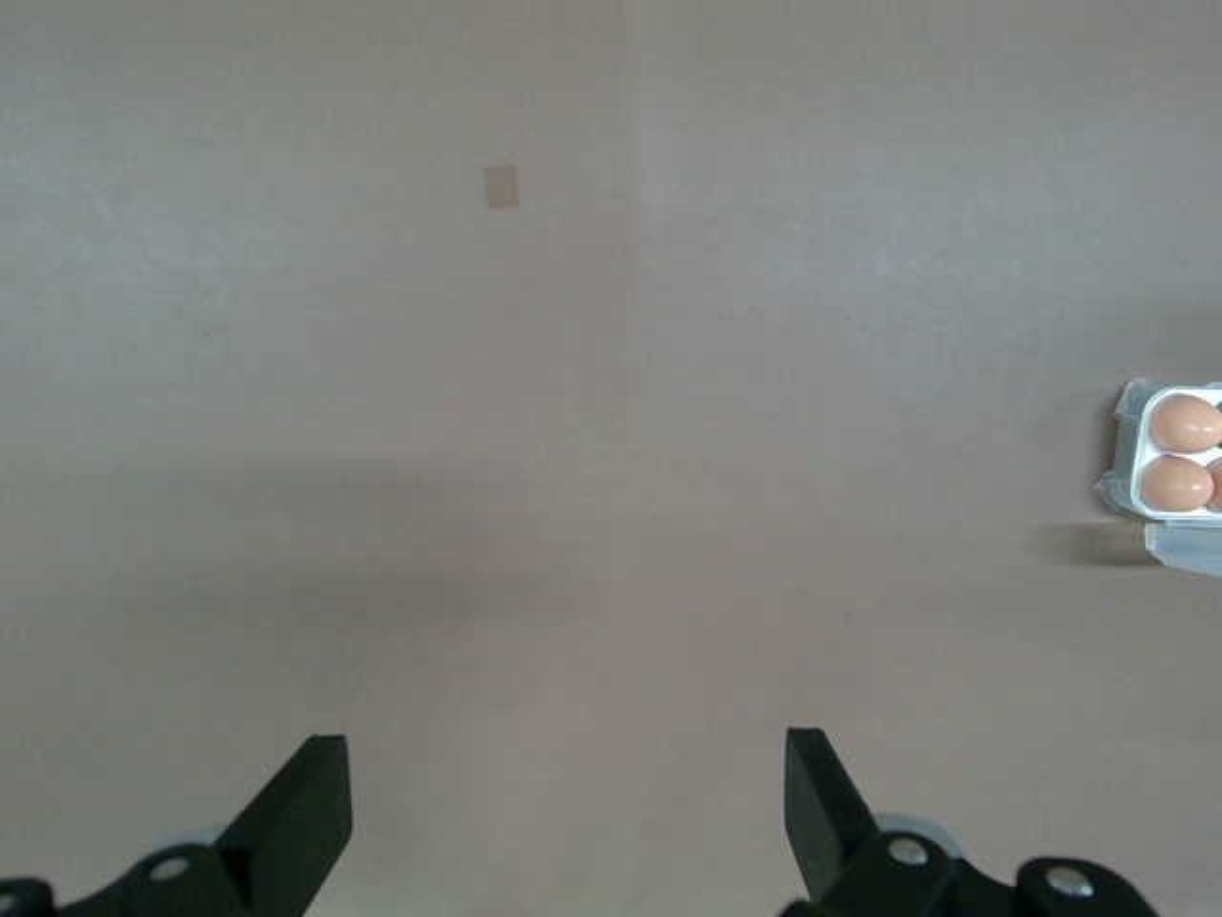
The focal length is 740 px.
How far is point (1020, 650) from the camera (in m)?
0.603
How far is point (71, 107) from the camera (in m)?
0.532
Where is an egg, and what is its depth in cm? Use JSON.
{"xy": [1186, 425], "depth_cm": 52.1}
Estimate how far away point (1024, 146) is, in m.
0.539
